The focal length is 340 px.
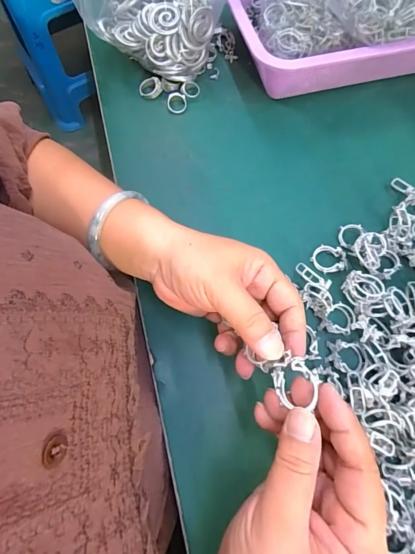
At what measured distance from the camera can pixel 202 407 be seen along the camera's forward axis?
0.31 metres

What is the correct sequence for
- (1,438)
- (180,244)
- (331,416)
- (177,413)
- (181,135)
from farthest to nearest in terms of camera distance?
(181,135) → (177,413) → (180,244) → (331,416) → (1,438)

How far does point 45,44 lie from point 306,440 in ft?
3.85

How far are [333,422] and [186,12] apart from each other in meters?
0.40

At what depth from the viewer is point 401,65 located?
1.184 ft

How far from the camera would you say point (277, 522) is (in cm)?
19.1

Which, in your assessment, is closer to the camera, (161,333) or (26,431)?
(26,431)

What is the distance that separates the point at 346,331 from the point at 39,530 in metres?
0.24

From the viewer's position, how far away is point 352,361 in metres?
0.32

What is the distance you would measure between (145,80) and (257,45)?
14.8cm

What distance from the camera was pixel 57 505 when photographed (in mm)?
180

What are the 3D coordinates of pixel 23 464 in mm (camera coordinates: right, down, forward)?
(-81, 77, 170)

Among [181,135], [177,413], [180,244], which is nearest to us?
[180,244]

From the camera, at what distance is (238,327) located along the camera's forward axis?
22.2cm

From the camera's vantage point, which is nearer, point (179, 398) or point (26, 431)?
point (26, 431)

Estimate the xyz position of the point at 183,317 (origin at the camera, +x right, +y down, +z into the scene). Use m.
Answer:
(-0.023, 0.029, 0.322)

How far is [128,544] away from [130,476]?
0.03m

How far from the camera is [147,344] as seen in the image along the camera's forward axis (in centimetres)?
31.7

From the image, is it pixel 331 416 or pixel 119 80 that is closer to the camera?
pixel 331 416

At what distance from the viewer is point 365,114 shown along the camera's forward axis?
0.39 meters

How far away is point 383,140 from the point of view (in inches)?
14.94

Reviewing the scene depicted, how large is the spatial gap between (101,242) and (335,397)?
0.19 metres

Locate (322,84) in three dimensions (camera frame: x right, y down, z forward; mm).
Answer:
(137, -233, 371)
